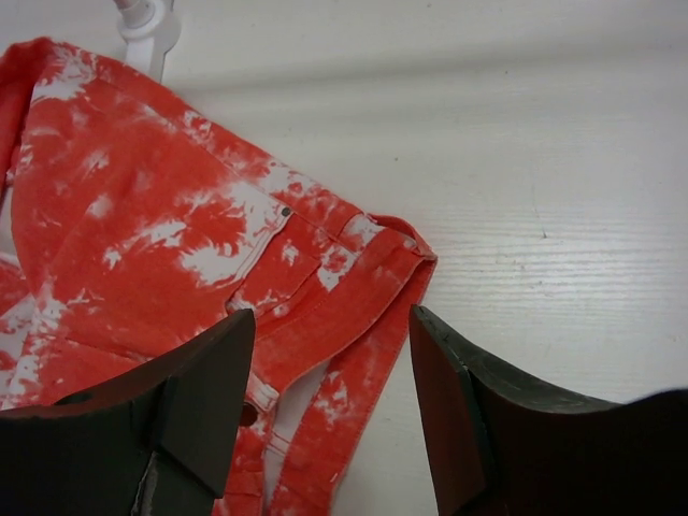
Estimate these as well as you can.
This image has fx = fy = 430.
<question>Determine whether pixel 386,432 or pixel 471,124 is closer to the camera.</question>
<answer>Pixel 386,432</answer>
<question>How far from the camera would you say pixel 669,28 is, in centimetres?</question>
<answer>About 30.6cm</answer>
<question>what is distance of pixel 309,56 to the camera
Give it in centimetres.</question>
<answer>About 38.7cm</answer>
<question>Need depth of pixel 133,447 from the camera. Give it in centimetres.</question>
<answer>About 6.6cm</answer>
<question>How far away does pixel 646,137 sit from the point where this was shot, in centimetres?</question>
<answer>About 28.7cm</answer>
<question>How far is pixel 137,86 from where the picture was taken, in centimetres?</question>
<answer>About 39.5cm</answer>
